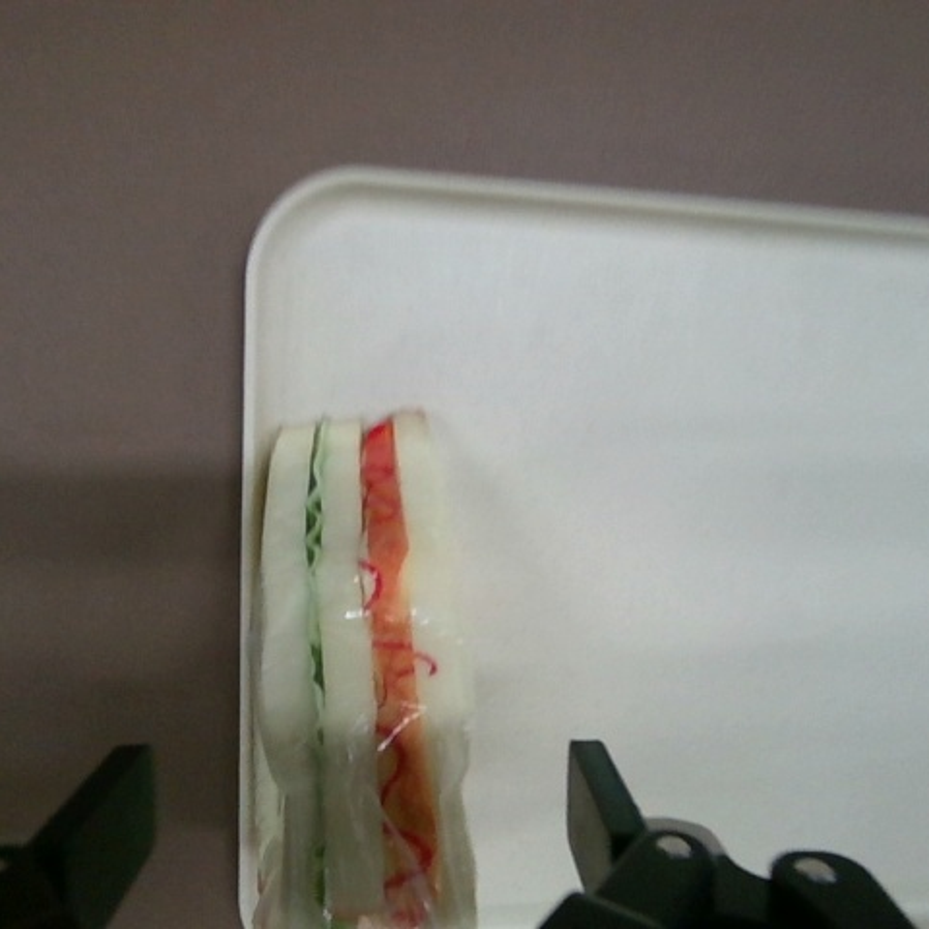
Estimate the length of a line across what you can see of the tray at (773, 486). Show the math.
True size ≈ 22.1 cm
Edges: (660, 194), (660, 815)
Size in the image = 815 - 194 = 621 px
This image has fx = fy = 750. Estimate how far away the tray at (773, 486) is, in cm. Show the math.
Distance = focal length * true size / size in the image = 750 * 22.1 / 621 = 26.7 cm
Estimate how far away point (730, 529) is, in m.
0.27
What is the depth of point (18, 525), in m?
0.24
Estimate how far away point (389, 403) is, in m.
0.25
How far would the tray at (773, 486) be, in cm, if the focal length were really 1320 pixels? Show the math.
Distance = focal length * true size / size in the image = 1320 * 22.1 / 621 = 47.0 cm
